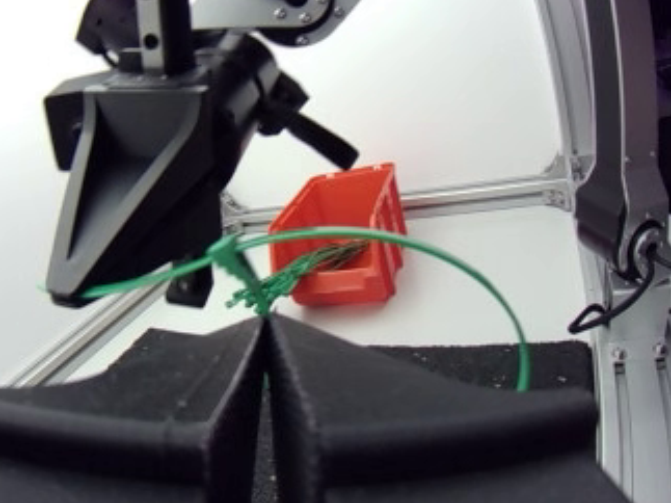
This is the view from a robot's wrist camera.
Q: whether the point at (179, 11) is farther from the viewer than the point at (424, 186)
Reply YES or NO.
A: NO
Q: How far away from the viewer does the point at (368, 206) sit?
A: about 75.1 cm
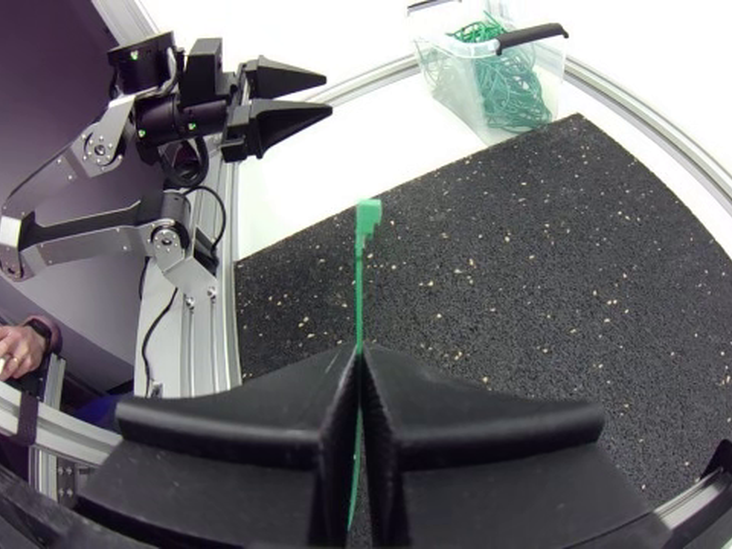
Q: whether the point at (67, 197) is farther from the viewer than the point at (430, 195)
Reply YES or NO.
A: YES
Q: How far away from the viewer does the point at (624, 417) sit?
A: about 22.2 cm
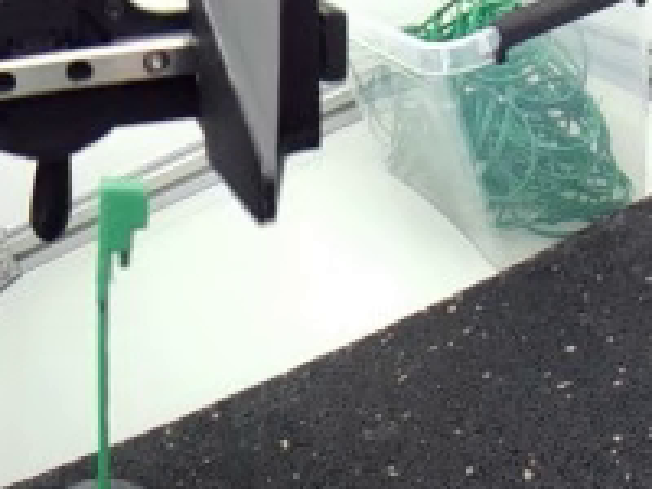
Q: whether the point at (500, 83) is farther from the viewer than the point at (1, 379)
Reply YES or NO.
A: NO
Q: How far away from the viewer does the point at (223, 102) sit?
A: about 15.9 cm
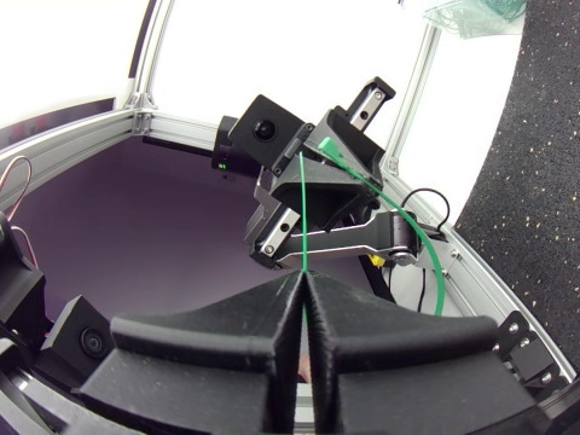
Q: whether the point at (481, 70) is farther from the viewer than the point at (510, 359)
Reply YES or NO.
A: YES
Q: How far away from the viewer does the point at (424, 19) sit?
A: about 45.5 cm
